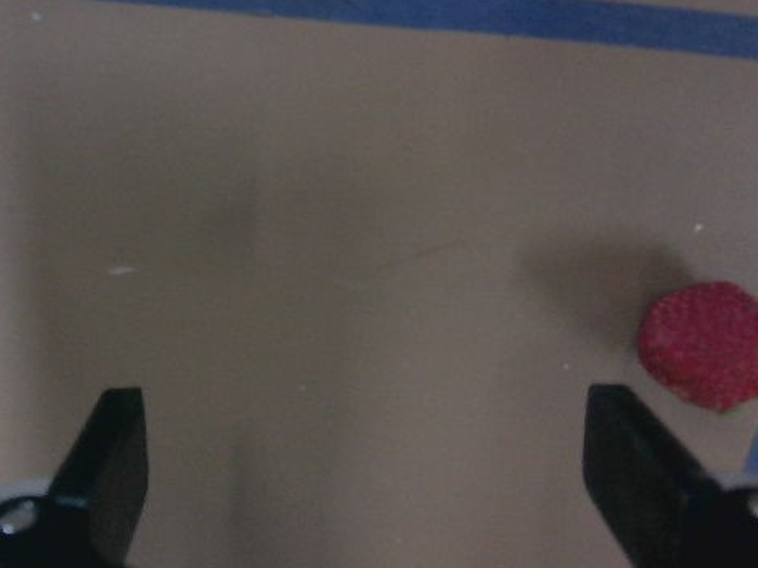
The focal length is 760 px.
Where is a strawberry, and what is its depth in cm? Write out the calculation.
Position in the image: (708, 336)
Edges: (678, 393), (746, 294)
Span in the image = sqrt((746 - 678)**2 + (393 - 294)**2) = 120 px
Physical span ~ 2.9 cm
Distance from the camera = focal length * physical span / span in the image = 760 * 2.9 / 120 = 18.4 cm
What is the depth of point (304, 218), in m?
0.193
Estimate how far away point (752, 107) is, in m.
0.186
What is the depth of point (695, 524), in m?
0.102
